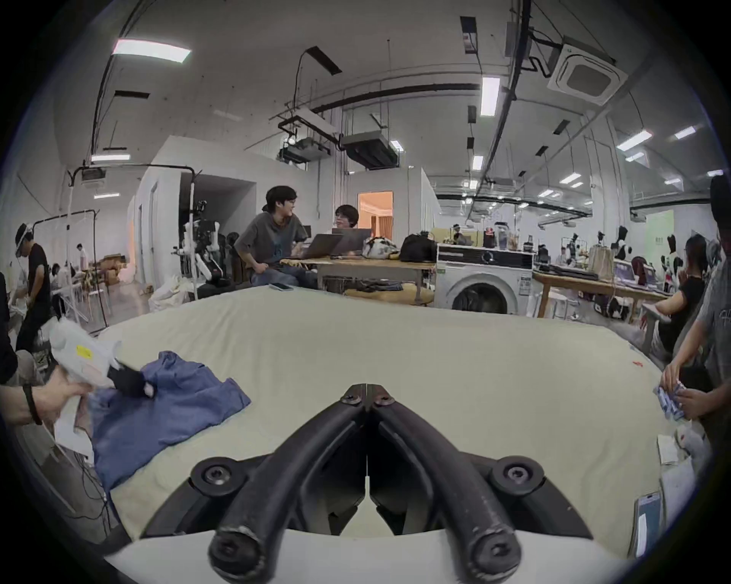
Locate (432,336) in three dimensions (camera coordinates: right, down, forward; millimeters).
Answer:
(212, 140, 656)

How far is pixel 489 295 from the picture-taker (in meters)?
1.165

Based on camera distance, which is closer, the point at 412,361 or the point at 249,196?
the point at 412,361

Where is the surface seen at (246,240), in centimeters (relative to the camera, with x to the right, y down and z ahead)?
(-93.0, -40.4, 149.4)

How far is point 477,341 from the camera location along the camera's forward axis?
0.608m

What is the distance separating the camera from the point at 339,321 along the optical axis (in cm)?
78.0

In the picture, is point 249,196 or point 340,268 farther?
point 249,196

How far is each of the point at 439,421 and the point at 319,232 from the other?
639.2 centimetres

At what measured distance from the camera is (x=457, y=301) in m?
1.231

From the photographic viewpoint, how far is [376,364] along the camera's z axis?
1.616ft

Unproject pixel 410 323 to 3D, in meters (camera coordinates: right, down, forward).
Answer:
(0.162, 0.115, 0.769)

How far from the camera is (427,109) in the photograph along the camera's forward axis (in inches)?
192.57

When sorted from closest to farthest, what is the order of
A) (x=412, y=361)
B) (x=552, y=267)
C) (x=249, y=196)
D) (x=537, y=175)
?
(x=412, y=361) < (x=552, y=267) < (x=249, y=196) < (x=537, y=175)

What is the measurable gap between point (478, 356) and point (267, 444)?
52.6 cm

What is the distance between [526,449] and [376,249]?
4.237ft

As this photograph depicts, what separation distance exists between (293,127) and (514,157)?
7745 mm

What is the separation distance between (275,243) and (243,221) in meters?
3.937

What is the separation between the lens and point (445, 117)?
17.023ft

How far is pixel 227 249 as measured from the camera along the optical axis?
421.4cm

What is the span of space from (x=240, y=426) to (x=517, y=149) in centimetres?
983.5

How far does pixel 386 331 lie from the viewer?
27.37 inches

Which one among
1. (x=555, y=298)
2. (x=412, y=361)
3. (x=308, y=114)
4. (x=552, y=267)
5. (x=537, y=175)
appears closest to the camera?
(x=412, y=361)

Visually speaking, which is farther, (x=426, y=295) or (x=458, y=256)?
(x=426, y=295)
